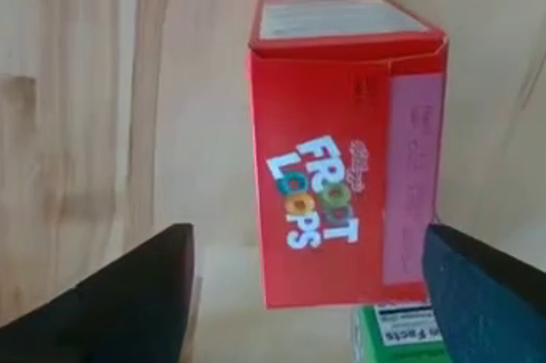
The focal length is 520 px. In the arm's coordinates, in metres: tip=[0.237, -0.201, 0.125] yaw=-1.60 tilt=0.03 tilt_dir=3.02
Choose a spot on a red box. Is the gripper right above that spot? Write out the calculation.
Red box: at (325, 172)
Where the gripper would land: (311, 216)
Error right in the picture ≈ 0.004 m
Error up in the picture ≈ 0.012 m
Picture right, in the arm's axes = (cos(yaw), sin(yaw)) = (cos(-1.60), sin(-1.60)) = (-0.029, -1.000)
Picture up, in the arm's axes = (-sin(yaw), cos(yaw)) = (1.000, -0.029)
Move = error right × picture right + error up × picture up = 0.004 × (-0.029, -1.000) + 0.012 × (1.000, -0.029) = (0.012, -0.004) m
Target = tip + move = (0.237, -0.201) + (0.012, -0.004) = (0.249, -0.205) m
Length of the move = √(0.012² + (-0.004)²) = 0.013 m
Lined up (within 0.02 m)? 0.013 < 0.02, so yes
